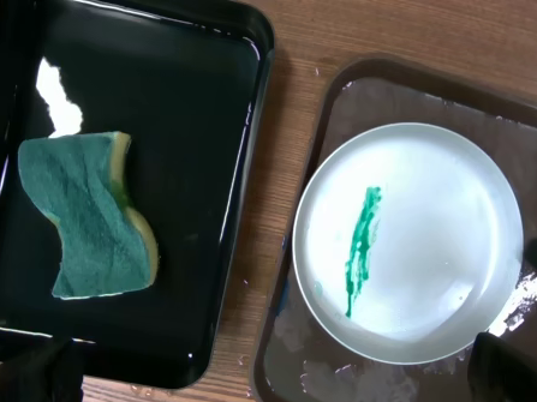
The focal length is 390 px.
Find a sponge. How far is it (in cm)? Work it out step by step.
Location: (73, 163)
Edge pixels: (69, 136), (109, 294)
Size in the image = sqrt((109 - 69)**2 + (294 - 136)**2) = 163 px
True size ~ 11.0 cm
Distance = focal length * true size / size in the image = 390 * 11.0 / 163 = 26.3 cm
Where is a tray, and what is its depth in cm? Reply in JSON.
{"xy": [161, 61], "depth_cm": 29.6}
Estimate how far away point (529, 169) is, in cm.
32.8
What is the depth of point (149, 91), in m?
0.30
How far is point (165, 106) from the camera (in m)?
0.30
